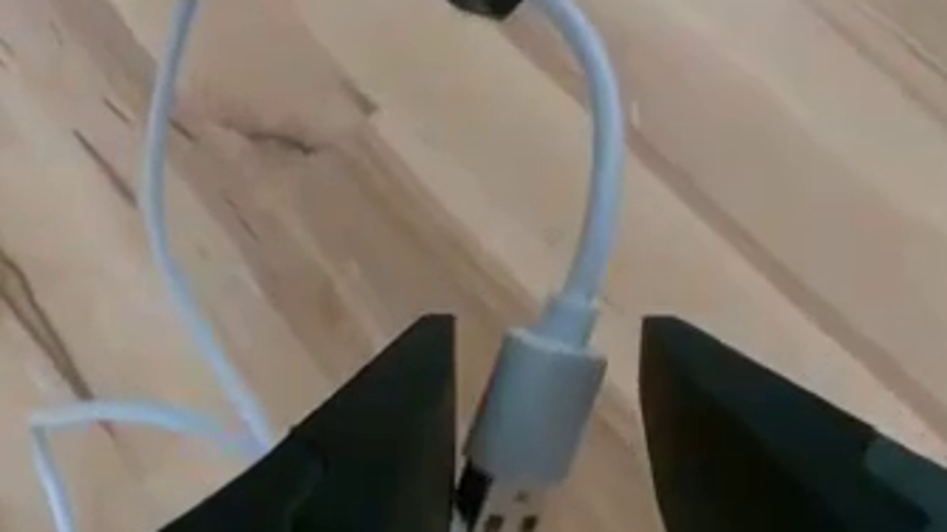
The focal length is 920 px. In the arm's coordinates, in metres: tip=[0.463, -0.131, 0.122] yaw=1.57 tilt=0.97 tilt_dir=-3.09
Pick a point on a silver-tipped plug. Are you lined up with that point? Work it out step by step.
Silver-tipped plug: pixel (518, 448)
Going straight down, the gripper lands at: (542, 364)
Offset right in the image ≈ -0.004 m
Offset up in the image ≈ -0.008 m
Image right, in the arm's axes = (cos(yaw), sin(yaw)) = (cos(1.57), sin(1.57)) = (0.001, 1.000)
Image up, in the arm's axes = (-sin(yaw), cos(yaw)) = (-1.000, 0.001)
Move = offset right * image right + offset up * image up = -0.004 * (0.001, 1.000) + (-0.008) * (-1.000, 0.001) = (0.008, -0.004) m
Target = tip + move = (0.463, -0.131) + (0.008, -0.004) = (0.471, -0.135) m
Length of the move = sqrt(0.008^2 + (-0.004)^2) = 0.009 m
Lined up (within 0.02 m)? 0.009 < 0.02, so yes
